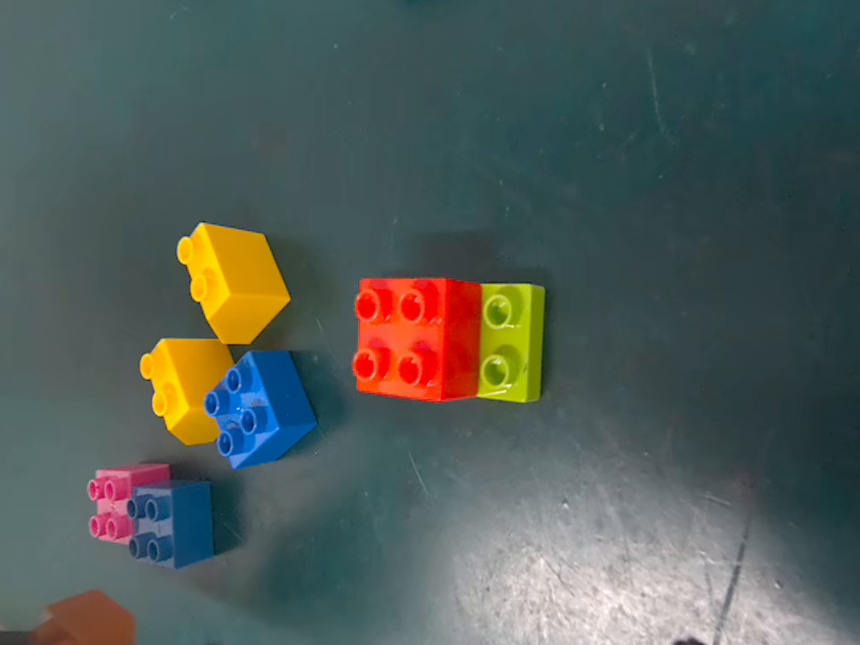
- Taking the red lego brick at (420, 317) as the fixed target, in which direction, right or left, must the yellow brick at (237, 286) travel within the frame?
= right
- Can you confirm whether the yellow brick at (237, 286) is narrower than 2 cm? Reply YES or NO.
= NO
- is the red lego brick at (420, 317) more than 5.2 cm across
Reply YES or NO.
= NO
